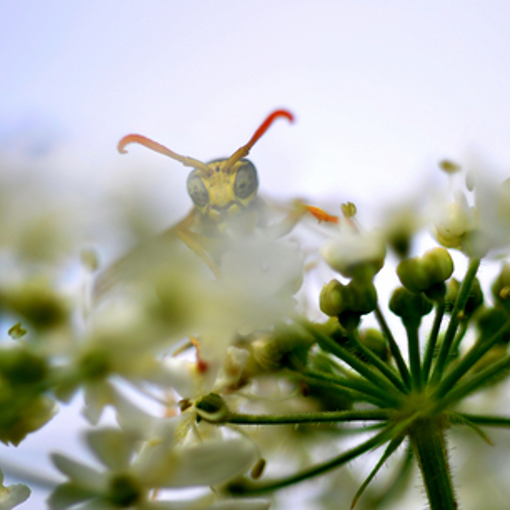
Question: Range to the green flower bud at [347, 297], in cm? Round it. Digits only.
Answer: 5

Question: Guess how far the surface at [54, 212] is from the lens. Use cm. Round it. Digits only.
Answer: 4

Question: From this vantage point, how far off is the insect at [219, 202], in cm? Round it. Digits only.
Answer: 6

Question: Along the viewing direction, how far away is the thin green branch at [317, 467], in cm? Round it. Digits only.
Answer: 5

